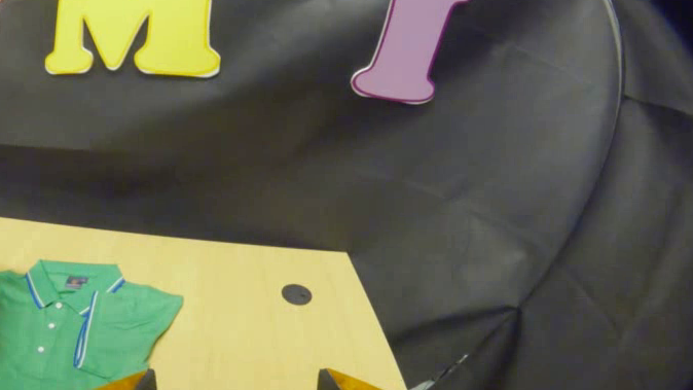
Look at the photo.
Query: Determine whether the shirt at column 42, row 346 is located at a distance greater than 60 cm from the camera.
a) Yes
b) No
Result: b) No
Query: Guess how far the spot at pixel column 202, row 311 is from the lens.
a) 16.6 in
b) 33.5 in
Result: a) 16.6 in
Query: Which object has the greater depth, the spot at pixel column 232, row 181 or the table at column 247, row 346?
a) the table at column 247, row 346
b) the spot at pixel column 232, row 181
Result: b) the spot at pixel column 232, row 181
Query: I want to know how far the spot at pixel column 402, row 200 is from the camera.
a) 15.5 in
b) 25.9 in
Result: b) 25.9 in
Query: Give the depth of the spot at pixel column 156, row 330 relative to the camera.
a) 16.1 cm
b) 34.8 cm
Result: b) 34.8 cm
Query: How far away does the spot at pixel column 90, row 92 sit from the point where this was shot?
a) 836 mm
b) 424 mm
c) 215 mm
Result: b) 424 mm
